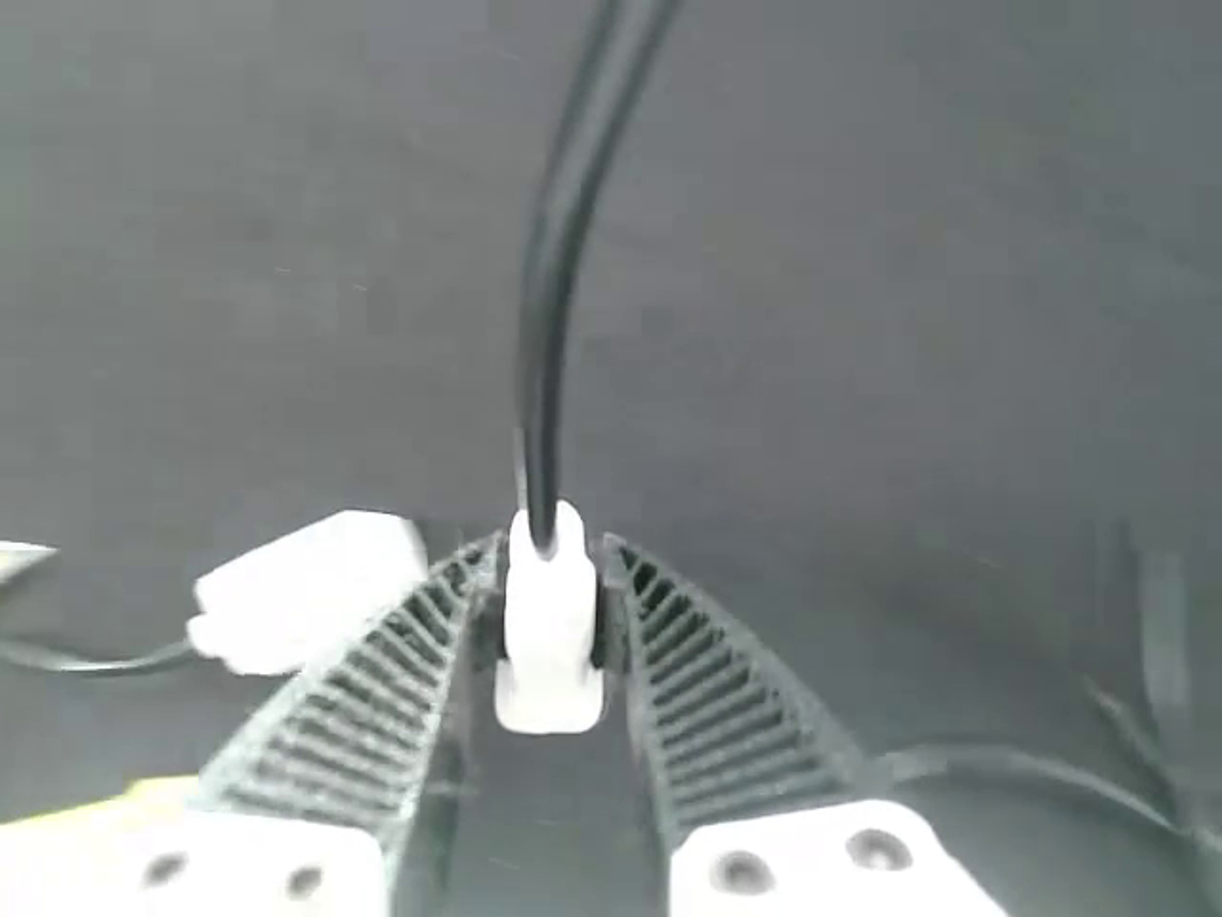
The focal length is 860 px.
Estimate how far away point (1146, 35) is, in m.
0.27
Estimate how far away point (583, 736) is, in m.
0.23
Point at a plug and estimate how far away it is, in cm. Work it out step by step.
Position in the image: (548, 661)
Opposite edges: (505, 618), (596, 618)
Size in the image = 596 - 505 = 91 px
Real size: about 1.3 cm
Distance = focal length * real size / size in the image = 860 * 1.3 / 91 = 12.3 cm
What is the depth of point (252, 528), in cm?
25.1
